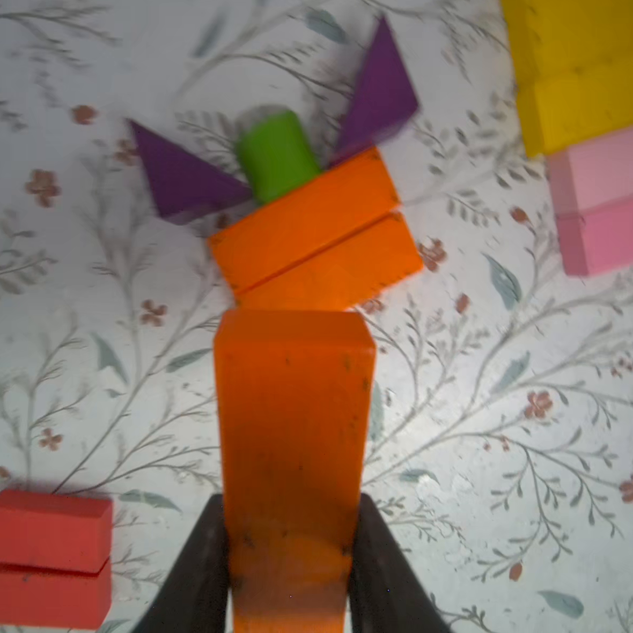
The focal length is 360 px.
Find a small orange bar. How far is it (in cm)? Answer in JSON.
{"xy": [343, 276], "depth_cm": 16.5}
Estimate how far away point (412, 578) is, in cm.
6.7
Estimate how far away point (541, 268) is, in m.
0.177
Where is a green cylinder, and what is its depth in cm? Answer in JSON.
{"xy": [272, 148], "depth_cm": 16.1}
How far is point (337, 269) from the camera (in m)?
0.165
